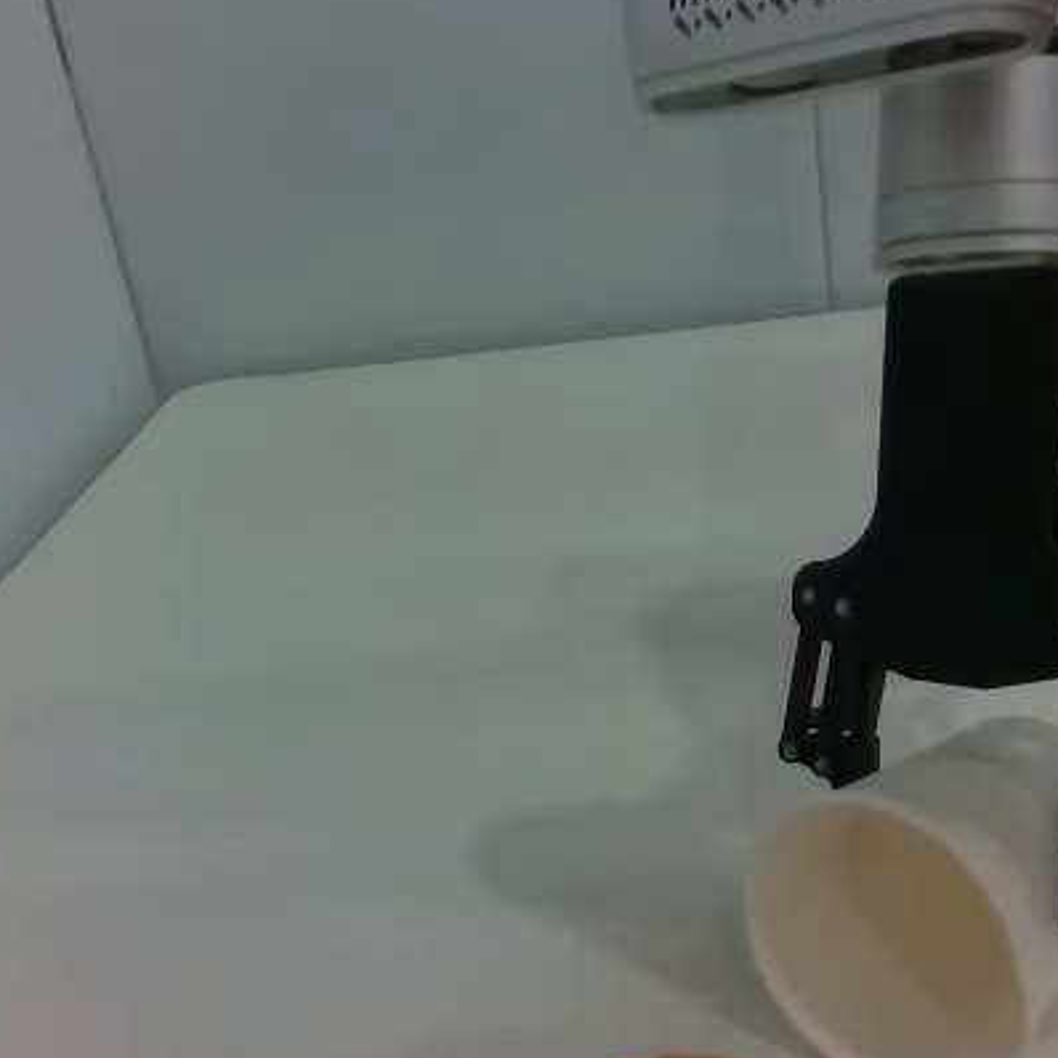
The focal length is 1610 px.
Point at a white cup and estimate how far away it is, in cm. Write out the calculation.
Pixel: (910, 942)
Edges: (748, 918), (1056, 909)
Span in pixels = sqrt((1056 - 748)^2 + (918 - 909)^2) = 308 px
True span: about 7.0 cm
Depth = focal length * true span / span in pixels = 1610 * 7.0 / 308 = 36.6 cm
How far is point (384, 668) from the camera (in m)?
0.61
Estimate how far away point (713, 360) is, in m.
0.84
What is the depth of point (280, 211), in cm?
89.1
